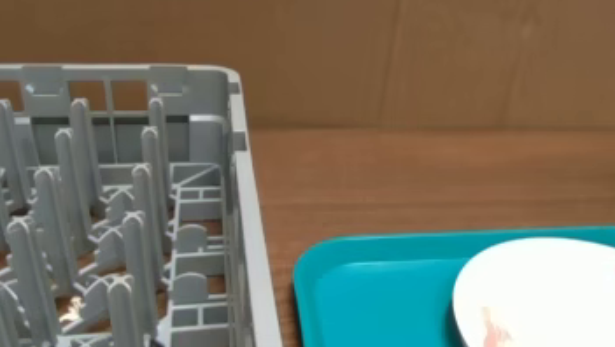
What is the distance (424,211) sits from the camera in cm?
48.0

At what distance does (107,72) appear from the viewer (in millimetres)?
448

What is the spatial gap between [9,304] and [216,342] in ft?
0.39

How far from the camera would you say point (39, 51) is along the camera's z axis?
1.820ft

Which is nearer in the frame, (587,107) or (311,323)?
(311,323)

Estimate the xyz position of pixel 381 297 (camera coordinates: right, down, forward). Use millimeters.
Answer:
(49, 83, 376)

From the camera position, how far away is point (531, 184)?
20.99 inches

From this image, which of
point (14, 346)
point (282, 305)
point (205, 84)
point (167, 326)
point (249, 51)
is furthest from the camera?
point (249, 51)

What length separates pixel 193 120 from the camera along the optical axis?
465 millimetres

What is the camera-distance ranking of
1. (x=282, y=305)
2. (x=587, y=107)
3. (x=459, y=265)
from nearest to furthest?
(x=282, y=305), (x=459, y=265), (x=587, y=107)

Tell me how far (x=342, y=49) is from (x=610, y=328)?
0.36 meters

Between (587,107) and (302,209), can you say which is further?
(587,107)

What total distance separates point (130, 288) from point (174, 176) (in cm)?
24.4

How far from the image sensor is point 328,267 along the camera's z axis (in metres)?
0.40

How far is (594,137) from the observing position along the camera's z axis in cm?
64.2

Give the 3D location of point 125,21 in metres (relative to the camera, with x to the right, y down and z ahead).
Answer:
(-0.172, -0.143, 0.550)

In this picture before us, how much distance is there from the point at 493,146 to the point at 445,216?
0.17 meters

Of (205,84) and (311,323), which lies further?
(205,84)

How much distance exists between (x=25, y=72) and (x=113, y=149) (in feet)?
0.28

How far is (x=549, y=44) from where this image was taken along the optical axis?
0.61 metres

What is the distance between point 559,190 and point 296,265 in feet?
0.94

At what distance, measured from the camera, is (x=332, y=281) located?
386mm

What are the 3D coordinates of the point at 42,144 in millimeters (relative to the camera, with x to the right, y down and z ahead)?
(-208, -22, 455)
